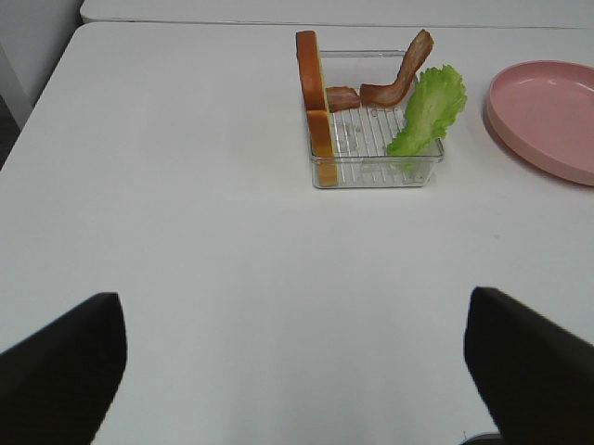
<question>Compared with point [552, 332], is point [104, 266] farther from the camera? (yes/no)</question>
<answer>yes</answer>
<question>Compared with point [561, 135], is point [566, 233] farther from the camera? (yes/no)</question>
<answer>no</answer>
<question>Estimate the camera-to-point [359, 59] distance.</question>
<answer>570 mm, roughly.</answer>
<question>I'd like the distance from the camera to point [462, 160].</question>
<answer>The camera is 518 mm from point [462, 160].</answer>
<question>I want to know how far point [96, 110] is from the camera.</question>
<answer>Somewhere near 551 mm.</answer>
